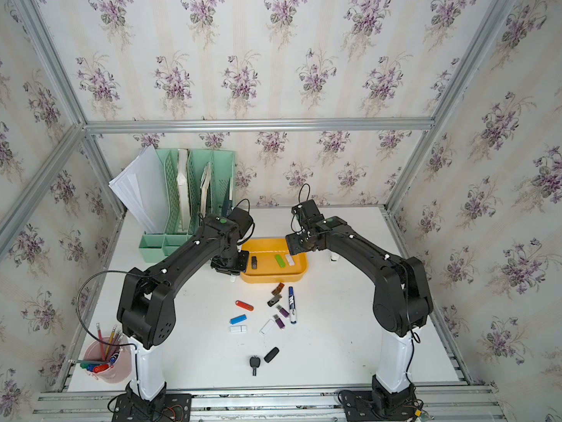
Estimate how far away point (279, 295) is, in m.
0.969
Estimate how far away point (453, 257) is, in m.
0.929
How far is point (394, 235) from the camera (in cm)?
116.7
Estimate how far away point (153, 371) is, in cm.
59.6
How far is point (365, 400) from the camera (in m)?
0.754
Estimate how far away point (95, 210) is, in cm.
107.7
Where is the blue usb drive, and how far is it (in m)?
(242, 318), 0.912 m
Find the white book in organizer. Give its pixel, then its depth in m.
(182, 180), 0.945 m
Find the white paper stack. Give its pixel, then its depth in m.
(143, 184), 0.960 m
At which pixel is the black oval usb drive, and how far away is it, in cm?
(275, 350), 84.6 cm
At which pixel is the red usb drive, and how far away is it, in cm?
(242, 304), 94.5 cm
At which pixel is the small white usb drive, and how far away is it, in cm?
(232, 329), 88.2 cm
